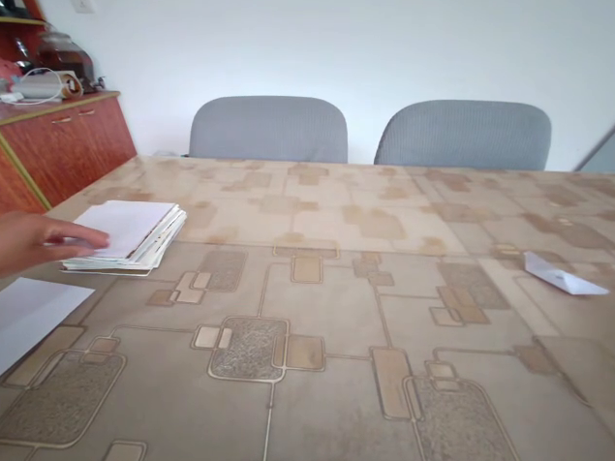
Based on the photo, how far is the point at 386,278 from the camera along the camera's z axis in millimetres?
384

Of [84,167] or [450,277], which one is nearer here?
[450,277]

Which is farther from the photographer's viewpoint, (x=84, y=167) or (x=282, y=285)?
(x=84, y=167)

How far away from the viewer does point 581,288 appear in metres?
0.381

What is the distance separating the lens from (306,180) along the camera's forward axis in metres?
0.637

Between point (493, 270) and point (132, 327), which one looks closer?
point (132, 327)

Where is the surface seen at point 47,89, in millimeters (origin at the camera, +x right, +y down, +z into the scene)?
(-1086, -782, 1168)

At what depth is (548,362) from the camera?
301mm

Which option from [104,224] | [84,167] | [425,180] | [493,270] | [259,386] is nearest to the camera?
[259,386]

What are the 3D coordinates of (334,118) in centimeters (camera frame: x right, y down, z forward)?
(6.6, -37.5, 76.9)

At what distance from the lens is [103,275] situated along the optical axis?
0.347 m

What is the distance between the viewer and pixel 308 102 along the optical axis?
74.3 centimetres

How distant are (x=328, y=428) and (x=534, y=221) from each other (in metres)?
0.518

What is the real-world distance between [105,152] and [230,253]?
58.32 inches

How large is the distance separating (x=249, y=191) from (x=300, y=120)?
33.1cm

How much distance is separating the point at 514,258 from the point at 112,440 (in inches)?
19.85

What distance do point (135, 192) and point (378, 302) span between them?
0.488 metres

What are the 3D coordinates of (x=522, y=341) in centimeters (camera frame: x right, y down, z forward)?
(20.8, 14.3, 31.9)

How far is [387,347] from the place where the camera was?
0.975ft

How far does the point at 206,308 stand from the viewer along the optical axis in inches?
12.49

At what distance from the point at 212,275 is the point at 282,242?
11.8 cm

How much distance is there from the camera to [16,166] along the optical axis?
38.46 inches

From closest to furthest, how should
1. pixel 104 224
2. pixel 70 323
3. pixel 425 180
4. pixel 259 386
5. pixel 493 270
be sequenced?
pixel 259 386
pixel 70 323
pixel 104 224
pixel 493 270
pixel 425 180
